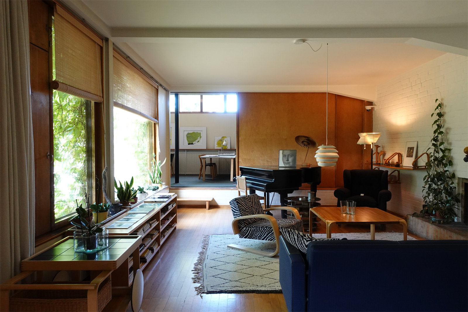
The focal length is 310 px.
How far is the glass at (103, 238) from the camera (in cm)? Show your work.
Opposite edges: (103, 226), (102, 249)
Actual size ≈ 18.5 cm
Apparent size = √((103 - 102)² + (249 - 226)²) = 23 px
Depth = focal length × actual size / apparent size = 310 × 18.5 / 23 = 249.3 cm
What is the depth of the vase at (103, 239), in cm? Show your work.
Opposite edges: (103, 226), (102, 249)
Actual size ≈ 19.1 cm
Apparent size = √((103 - 102)² + (249 - 226)²) = 23 px
Depth = focal length × actual size / apparent size = 310 × 19.1 / 23 = 257.4 cm
